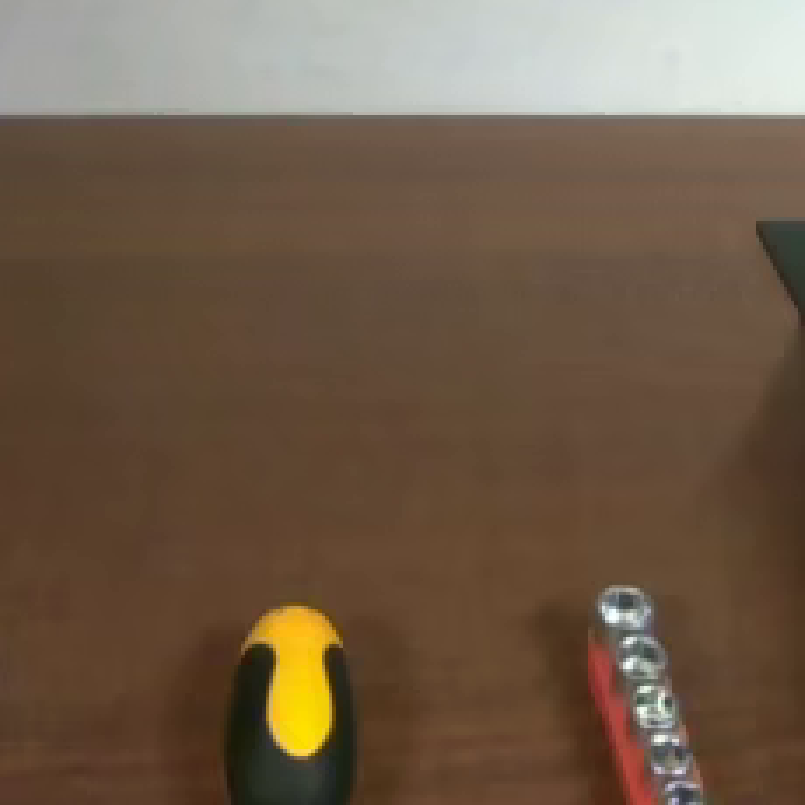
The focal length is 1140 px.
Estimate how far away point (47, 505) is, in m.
0.35
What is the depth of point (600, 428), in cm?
39.5
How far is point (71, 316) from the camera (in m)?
0.44
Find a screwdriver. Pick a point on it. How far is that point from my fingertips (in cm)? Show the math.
Where the fingertips would meet: at (524, 664), depth ≈ 9.5 cm
Screwdriver: at (288, 761), depth ≈ 24.4 cm
Forward = object depth − fingertip depth = 24.4 − 9.5 = 14.9 cm
Right of the fingertips ≈ -5.2 cm
Down from the fingertips ≈ 7.4 cm
Straight-line distance = √(forward² + right² + down²) = √(14.9² + (-5.2)² + 7.4²) = 17.4 cm
